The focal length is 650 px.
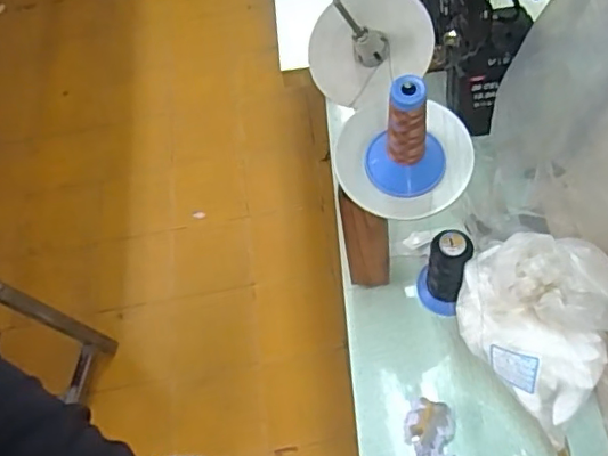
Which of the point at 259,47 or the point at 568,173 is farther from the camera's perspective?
the point at 259,47

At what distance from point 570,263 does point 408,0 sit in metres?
0.29

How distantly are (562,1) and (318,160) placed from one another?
3.590ft

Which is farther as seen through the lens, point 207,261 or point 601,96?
point 207,261

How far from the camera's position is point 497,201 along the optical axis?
0.72m

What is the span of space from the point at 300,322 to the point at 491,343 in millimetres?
928

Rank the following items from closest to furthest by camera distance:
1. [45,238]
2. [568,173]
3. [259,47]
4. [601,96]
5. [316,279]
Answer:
1. [601,96]
2. [568,173]
3. [316,279]
4. [45,238]
5. [259,47]

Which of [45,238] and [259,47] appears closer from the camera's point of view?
[45,238]

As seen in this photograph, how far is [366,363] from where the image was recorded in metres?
0.73

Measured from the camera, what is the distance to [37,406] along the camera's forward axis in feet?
1.11

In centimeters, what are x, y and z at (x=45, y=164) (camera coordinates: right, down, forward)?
(-68.2, -16.9, 178.6)

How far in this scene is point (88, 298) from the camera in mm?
1658

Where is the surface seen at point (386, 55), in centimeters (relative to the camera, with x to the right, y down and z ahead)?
(8.1, -17.0, 63.4)

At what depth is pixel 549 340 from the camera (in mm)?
599

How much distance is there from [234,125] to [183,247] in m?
0.37

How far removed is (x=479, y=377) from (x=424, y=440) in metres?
0.09

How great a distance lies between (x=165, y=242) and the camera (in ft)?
5.49

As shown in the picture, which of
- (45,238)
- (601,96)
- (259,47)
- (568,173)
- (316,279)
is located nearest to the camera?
(601,96)

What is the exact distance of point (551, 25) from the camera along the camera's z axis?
61.0 centimetres

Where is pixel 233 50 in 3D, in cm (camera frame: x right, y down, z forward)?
(-20.7, -52.2, 192.5)

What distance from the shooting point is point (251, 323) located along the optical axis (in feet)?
5.09

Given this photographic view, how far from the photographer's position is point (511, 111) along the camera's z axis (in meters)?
0.69

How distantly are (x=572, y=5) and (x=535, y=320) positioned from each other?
29.8cm
